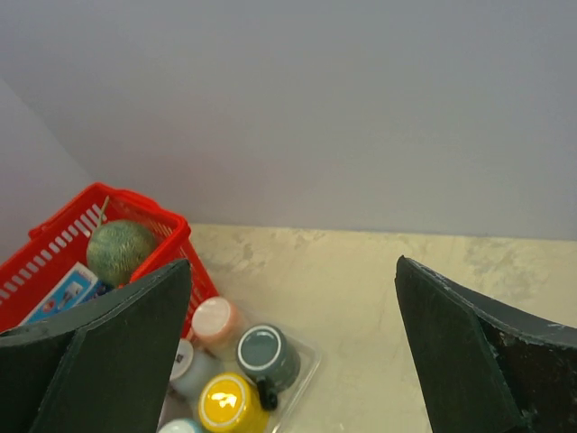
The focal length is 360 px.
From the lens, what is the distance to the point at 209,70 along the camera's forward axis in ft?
1.88

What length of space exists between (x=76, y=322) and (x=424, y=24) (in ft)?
1.62

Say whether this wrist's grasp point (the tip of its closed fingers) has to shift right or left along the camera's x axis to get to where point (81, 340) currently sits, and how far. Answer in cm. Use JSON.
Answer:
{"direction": "left", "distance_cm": 4.3}

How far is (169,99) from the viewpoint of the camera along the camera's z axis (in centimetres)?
64.4

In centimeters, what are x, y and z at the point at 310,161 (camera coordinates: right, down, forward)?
(2.8, -11.2, 66.1)

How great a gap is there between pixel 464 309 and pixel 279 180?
650 millimetres

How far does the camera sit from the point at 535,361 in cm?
6.1

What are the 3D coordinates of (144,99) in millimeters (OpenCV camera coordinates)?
(-283, -229, 661)

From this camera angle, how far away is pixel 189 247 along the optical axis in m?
0.60

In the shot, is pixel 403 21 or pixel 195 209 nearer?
pixel 403 21

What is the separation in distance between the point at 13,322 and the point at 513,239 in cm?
95.7

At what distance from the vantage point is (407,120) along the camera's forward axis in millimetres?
541

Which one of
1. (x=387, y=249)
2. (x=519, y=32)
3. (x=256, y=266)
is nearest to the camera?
(x=519, y=32)

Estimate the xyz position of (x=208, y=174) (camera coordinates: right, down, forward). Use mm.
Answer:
(-189, -103, 773)

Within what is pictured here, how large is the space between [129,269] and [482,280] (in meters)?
0.62

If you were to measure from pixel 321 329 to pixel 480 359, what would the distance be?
0.59 m

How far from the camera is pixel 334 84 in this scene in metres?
0.53

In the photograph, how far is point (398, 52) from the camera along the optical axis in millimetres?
470

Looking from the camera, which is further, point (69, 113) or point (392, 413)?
point (69, 113)

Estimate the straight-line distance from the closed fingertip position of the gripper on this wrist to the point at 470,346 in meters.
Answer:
0.08

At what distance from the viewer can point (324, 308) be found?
670mm

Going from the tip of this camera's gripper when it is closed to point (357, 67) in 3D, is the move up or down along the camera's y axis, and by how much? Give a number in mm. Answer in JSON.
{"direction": "up", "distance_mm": 237}

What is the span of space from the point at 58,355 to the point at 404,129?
56.0 cm

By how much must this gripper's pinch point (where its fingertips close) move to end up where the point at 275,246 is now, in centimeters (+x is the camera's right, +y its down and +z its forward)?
(-4.4, 3.8, 65.5)

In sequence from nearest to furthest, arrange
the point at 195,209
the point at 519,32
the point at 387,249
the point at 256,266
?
the point at 519,32 < the point at 387,249 < the point at 256,266 < the point at 195,209

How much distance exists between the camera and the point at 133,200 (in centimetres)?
64.7
